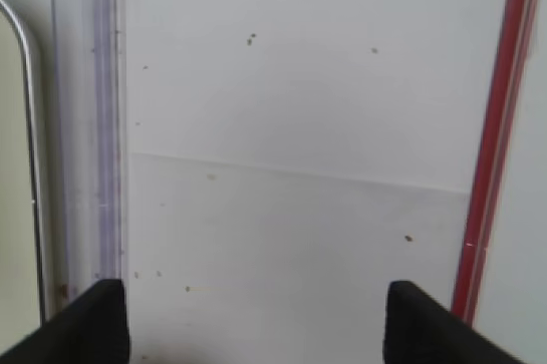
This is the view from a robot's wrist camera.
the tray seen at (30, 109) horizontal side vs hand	Left
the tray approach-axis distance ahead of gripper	11.3 centimeters
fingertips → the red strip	13.7 centimeters
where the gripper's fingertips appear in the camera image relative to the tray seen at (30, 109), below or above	Below
